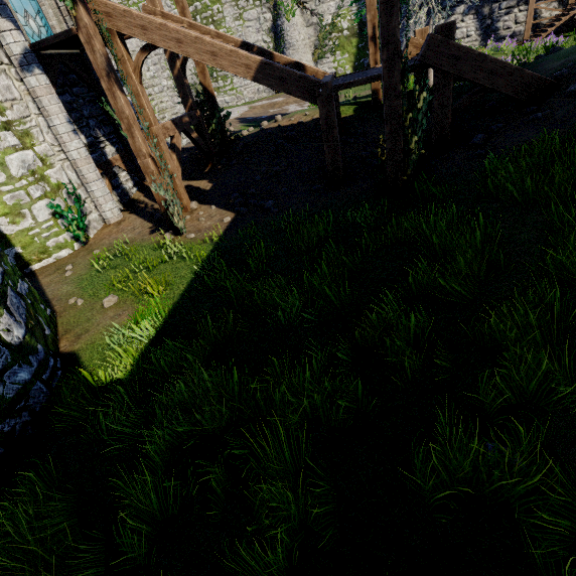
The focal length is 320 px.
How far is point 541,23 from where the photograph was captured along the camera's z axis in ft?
76.8

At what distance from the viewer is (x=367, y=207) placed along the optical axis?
277 inches

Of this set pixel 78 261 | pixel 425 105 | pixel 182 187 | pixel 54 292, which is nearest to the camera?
pixel 425 105

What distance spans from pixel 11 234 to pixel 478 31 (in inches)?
1271

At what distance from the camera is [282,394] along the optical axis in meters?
3.91

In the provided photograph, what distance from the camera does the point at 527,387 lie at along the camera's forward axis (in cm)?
306

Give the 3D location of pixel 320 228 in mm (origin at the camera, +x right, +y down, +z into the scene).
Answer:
(695, -1278, 6910)

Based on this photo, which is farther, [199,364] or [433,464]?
[199,364]

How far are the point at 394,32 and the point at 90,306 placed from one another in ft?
26.6

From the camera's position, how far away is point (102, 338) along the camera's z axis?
573cm

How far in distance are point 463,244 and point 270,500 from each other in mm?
4181

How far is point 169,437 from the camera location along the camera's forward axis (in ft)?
11.9

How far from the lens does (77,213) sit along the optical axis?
9790 mm

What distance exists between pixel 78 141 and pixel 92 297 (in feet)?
18.9

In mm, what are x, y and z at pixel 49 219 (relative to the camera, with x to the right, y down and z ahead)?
(-7032, -2032, 9387)

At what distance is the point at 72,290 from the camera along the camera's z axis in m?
7.70

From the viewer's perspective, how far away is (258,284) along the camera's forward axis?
6061 millimetres

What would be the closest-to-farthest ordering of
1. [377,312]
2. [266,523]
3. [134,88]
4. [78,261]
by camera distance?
1. [266,523]
2. [377,312]
3. [134,88]
4. [78,261]

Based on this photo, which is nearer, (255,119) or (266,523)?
(266,523)

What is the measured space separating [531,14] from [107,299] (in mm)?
31729

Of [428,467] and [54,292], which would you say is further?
[54,292]

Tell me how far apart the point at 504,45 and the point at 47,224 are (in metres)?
24.6

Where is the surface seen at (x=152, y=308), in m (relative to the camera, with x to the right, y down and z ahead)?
(-2.39, 0.37, 5.62)
